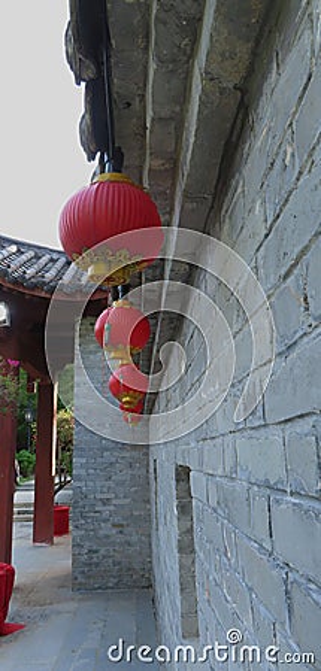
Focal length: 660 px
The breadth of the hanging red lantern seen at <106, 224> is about 0.4 meters.
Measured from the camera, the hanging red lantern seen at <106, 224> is 2.3 meters away.
